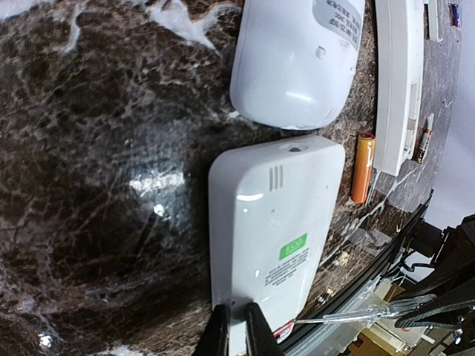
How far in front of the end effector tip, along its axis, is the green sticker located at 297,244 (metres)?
~0.013 metres.
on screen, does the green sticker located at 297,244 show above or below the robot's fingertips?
Above.
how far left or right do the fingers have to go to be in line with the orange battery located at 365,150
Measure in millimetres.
70 millimetres right.
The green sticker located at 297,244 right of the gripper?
Yep.
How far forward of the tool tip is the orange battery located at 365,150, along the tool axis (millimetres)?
~59 millimetres.
